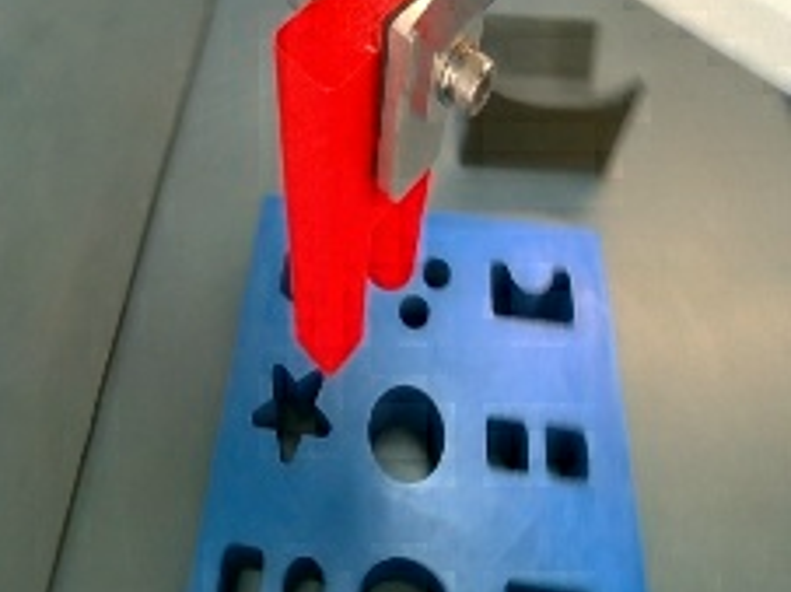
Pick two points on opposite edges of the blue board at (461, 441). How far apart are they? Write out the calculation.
Actual size ~ 22.7 cm
Endpoints: (218, 441), (624, 441)
Size in pixels = 624 - 218 = 406 px
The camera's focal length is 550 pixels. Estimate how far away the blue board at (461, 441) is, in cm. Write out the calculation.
Depth = focal length * actual size / size in pixels = 550 * 22.7 / 406 = 30.8 cm
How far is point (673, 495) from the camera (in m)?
0.34
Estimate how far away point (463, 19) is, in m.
0.11
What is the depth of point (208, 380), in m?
0.38
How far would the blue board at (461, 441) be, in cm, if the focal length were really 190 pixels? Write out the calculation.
Depth = focal length * actual size / size in pixels = 190 * 22.7 / 406 = 10.6 cm
